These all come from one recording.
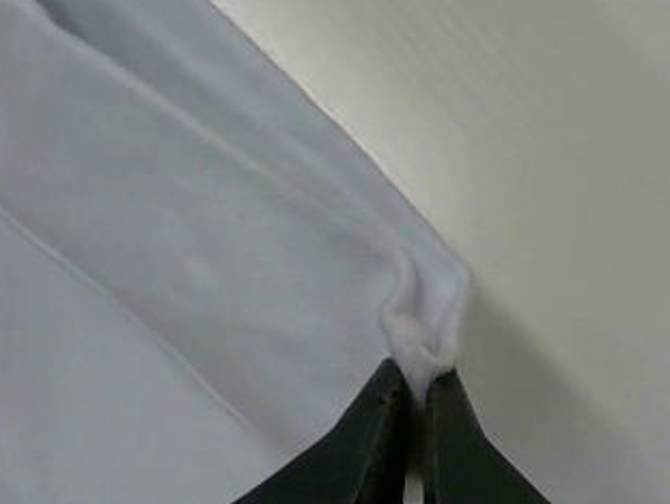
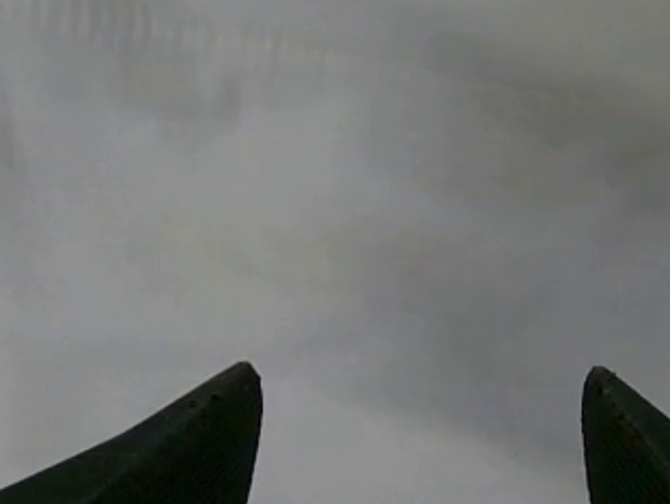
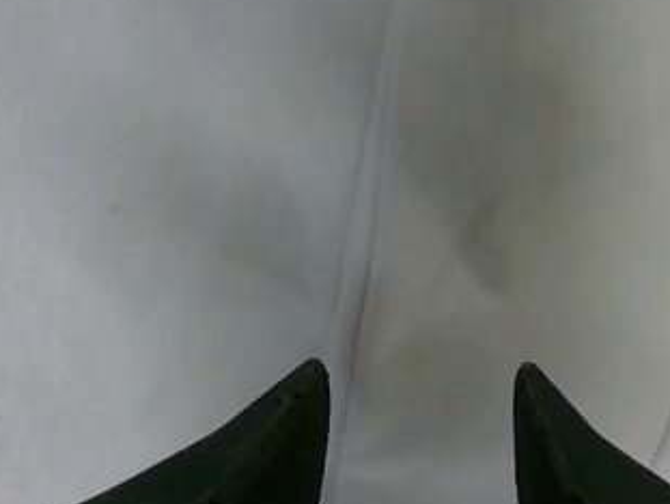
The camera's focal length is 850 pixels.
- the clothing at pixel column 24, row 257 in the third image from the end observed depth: 36 cm.
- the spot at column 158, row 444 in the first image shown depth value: 35 cm.
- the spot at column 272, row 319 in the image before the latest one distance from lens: 22 cm.
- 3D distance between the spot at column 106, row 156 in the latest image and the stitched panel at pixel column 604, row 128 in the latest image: 9 cm.
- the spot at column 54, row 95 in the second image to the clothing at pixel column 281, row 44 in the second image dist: 5 cm.
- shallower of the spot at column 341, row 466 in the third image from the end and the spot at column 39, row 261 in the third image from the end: The spot at column 341, row 466 in the third image from the end.
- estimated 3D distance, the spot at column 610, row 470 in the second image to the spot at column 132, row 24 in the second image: 14 cm.
